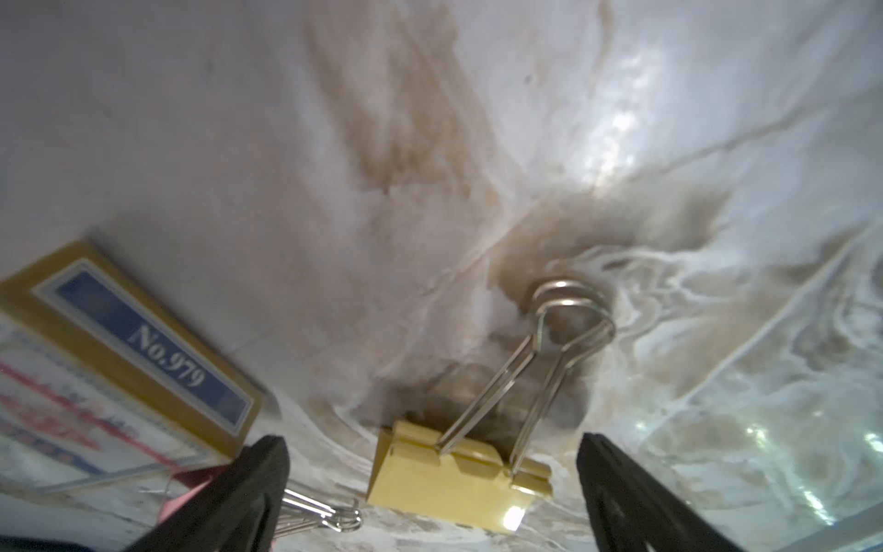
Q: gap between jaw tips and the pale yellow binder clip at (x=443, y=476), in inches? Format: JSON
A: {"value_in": 0.3}
